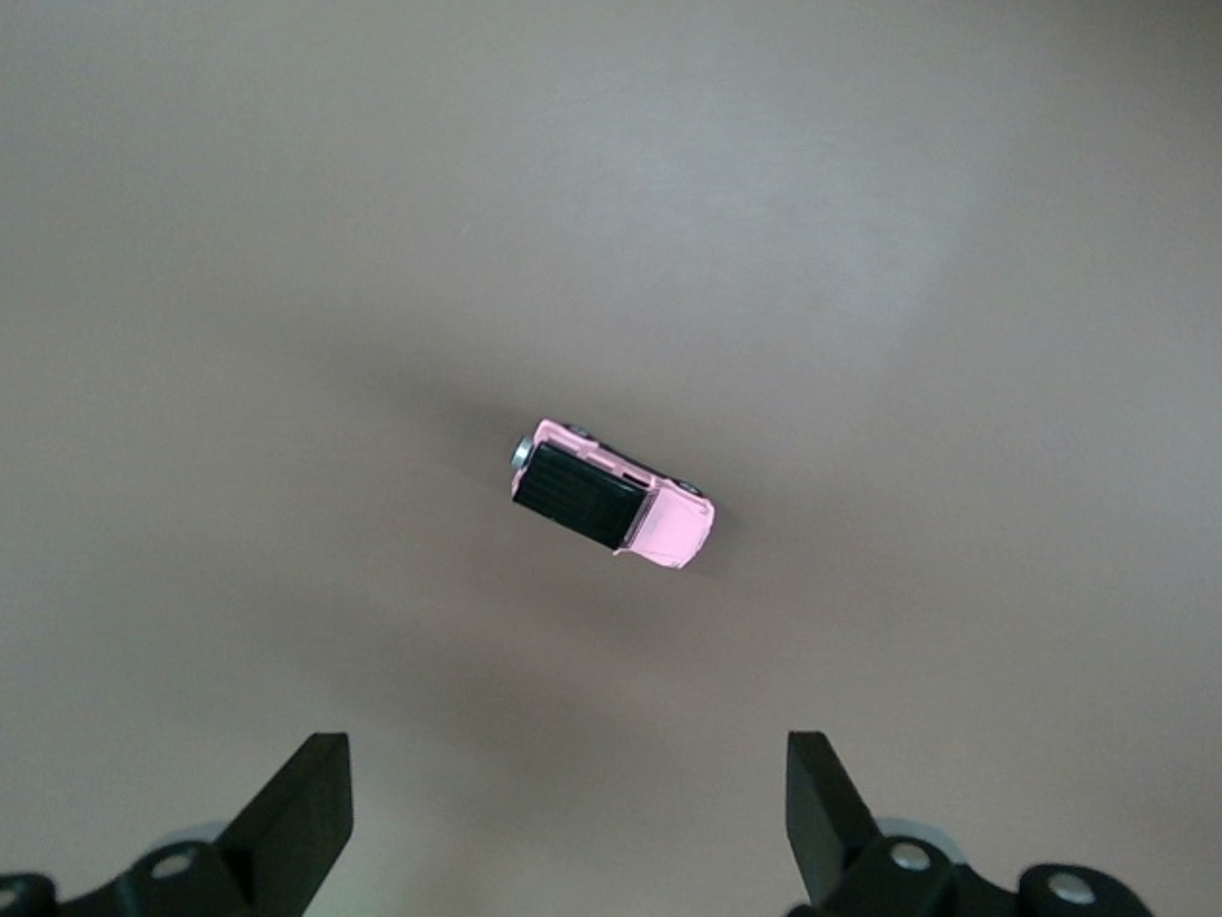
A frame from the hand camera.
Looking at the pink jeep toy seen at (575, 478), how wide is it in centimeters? Roughly 5.4 centimeters.
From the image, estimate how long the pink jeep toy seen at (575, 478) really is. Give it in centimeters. I'd say 13.0 centimeters.
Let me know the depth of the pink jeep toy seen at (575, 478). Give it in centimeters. Looks like 43.9 centimeters.
